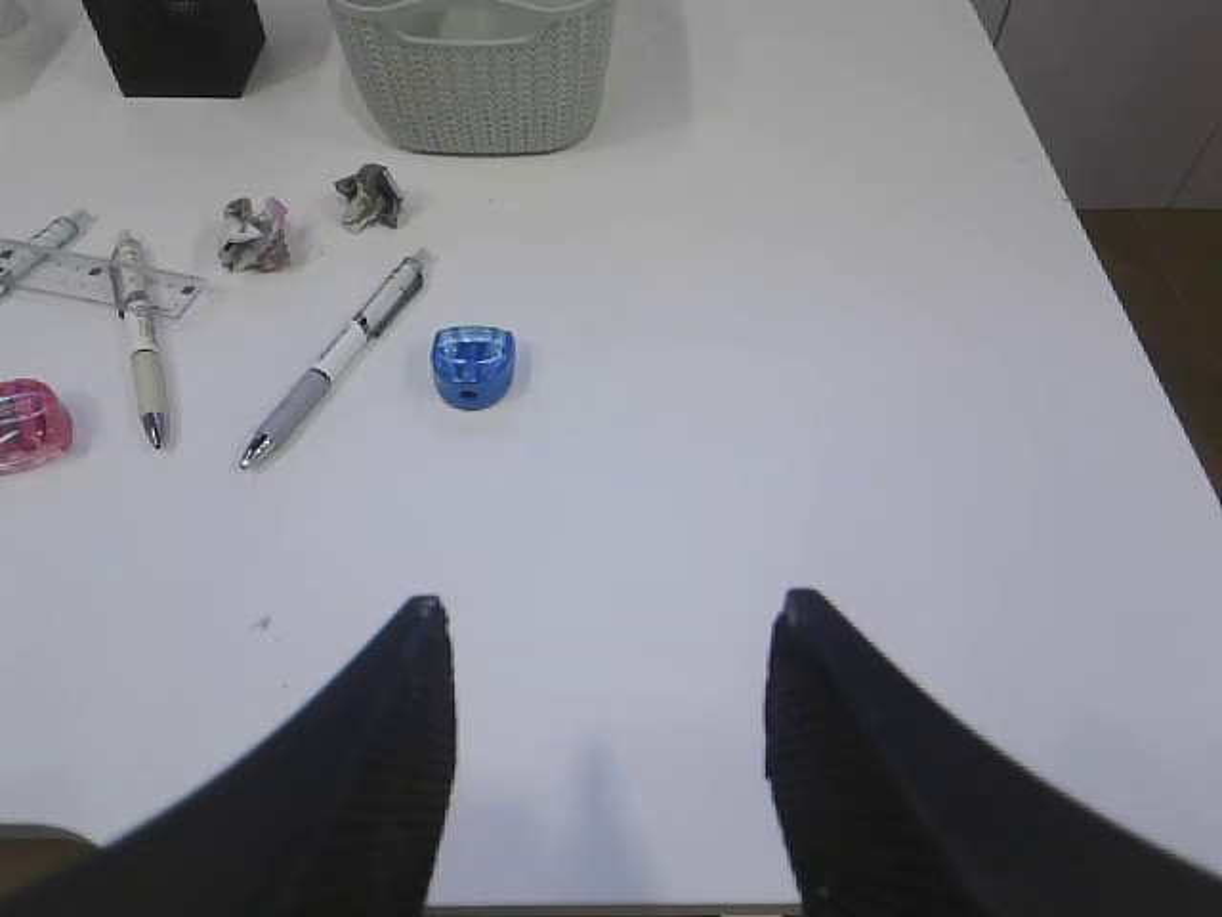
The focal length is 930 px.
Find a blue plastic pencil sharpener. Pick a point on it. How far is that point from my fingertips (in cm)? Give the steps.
Where the fingertips would meet: pixel (605, 618), depth ≈ 12.1 cm
Blue plastic pencil sharpener: pixel (472, 363), depth ≈ 41.7 cm
Ahead = object depth - fingertip depth = 41.7 - 12.1 = 29.6 cm
Right of the fingertips ≈ -6.2 cm
Down from the fingertips ≈ -5.1 cm
Total distance = √(ahead² + right² + down²) = √(29.6² + (-6.2)² + (-5.1)²) = 30.7 cm
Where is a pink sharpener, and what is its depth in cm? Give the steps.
Pixel: (23, 421)
Edge pixels: (37, 381), (37, 465)
Span in the image = 465 - 381 = 84 px
Real span ≈ 3.7 cm
Distance = focal length · real span / span in the image = 930 · 3.7 / 84 = 41.0 cm
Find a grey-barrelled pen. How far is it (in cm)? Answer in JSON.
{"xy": [331, 360], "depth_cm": 43.0}
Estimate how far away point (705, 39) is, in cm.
62.4
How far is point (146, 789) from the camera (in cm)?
32.2
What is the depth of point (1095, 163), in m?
1.50
